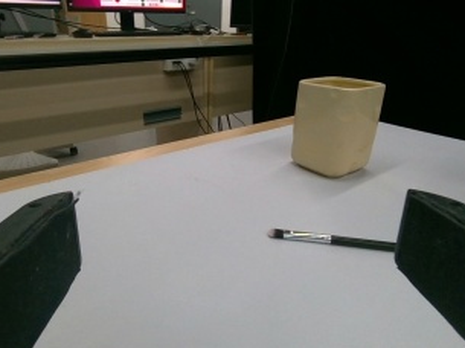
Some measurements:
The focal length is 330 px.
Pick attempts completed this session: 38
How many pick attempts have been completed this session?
38 pick attempts
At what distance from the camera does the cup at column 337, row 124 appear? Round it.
roughly 38 centimetres
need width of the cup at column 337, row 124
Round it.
roughly 10 centimetres
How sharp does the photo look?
The image is a little soft and grainy, but the main objects are clear.
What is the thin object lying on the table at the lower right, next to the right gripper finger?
a small brush
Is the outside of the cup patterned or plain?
plain, with a slight shine
